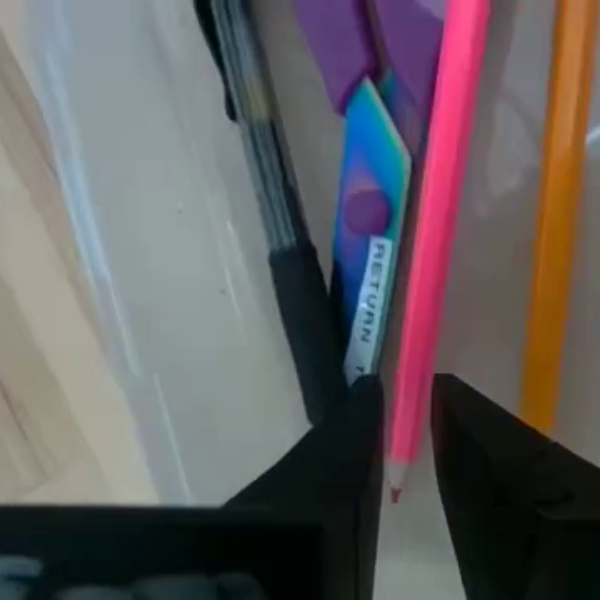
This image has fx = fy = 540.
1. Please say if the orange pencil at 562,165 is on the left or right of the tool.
right
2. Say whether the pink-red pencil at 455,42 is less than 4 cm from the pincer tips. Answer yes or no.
no
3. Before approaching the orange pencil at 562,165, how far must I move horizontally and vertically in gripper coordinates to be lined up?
2.9 cm right / 4.4 cm up
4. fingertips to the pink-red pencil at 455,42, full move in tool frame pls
0.8 cm right / 6.6 cm up / 1.2 cm forward
